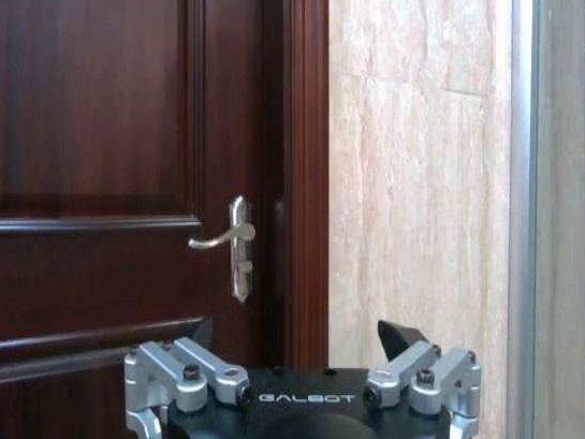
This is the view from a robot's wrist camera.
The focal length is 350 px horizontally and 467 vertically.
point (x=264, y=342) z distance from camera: 26.7 in
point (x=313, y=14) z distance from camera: 23.6 in
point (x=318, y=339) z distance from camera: 24.0 in
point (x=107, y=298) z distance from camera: 23.3 in
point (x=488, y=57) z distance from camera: 31.1 in
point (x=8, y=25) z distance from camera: 20.8 in
